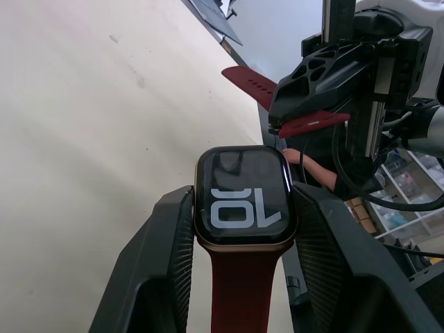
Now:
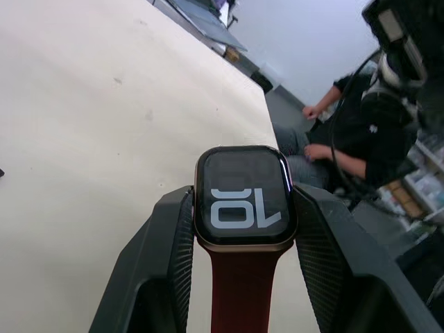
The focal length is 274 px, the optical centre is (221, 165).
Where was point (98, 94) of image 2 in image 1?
[91, 48]
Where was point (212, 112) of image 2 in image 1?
[205, 95]
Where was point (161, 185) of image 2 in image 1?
[147, 155]
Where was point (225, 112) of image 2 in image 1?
[217, 97]
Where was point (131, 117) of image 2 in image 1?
[123, 80]
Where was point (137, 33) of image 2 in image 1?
out of view
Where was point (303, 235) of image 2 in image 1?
on the gripper
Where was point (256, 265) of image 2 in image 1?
on the gripper
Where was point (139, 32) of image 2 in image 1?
out of view
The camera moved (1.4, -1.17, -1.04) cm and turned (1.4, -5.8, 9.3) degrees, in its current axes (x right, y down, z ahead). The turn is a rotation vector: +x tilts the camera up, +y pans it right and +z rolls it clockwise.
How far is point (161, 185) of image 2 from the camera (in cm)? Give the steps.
Same point in image 1: (147, 155)
Lens distortion: small
With the camera's turn undone = (147, 155) rotated by (-1.4, 5.8, -9.3) degrees = (176, 171)
Parallax in x = 176 - 161 = 15 px
Pixels from centre = 176 - 221 = -45 px
Depth = (focal length * move right - pixels from centre * move ahead) / parallax = (274 * 1.4 - (-45) * (-1.04)) / 15 = (383.6 - 46.8) / 15 = 336.8 / 15 = 22.5 cm
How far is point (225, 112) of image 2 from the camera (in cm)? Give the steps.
Same point in image 1: (217, 97)
Lens distortion: small
With the camera's turn undone = (217, 97) rotated by (-1.4, 5.8, -9.3) degrees = (234, 103)
Parallax in x = 234 - 225 = 9 px, too small to triangulate
Depth by eye: about 43.9 cm
